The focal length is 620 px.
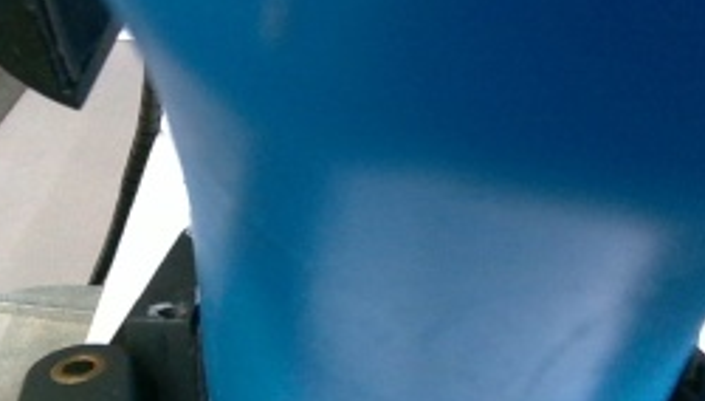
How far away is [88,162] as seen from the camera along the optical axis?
1.272 metres

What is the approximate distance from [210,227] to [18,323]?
0.342 m

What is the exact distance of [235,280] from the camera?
6.2cm

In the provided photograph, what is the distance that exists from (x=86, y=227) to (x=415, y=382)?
1.189 m

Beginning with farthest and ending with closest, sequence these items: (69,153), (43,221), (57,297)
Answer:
(69,153) > (43,221) > (57,297)

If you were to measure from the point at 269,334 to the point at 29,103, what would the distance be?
1.558 m

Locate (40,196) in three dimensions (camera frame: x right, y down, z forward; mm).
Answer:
(-619, -8, 1188)

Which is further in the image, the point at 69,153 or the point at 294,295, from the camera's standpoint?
the point at 69,153

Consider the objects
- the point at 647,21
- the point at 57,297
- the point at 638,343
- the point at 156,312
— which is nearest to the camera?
the point at 647,21

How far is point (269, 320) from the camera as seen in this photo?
0.203 ft

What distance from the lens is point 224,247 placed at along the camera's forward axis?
60 millimetres

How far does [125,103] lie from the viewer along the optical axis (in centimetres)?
143.9

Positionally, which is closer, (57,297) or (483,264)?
(483,264)

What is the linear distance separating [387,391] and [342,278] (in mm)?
15

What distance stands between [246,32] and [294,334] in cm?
3.1

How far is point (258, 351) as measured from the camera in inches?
2.58

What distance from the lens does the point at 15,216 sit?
113.9cm

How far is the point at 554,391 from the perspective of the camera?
0.204ft

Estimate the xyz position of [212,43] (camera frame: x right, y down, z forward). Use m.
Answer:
(-0.010, -0.011, 0.045)

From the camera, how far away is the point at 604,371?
0.062m

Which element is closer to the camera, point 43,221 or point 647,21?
point 647,21

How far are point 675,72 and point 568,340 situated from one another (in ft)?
0.090

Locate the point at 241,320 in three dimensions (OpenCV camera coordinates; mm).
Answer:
(-12, 13, 65)
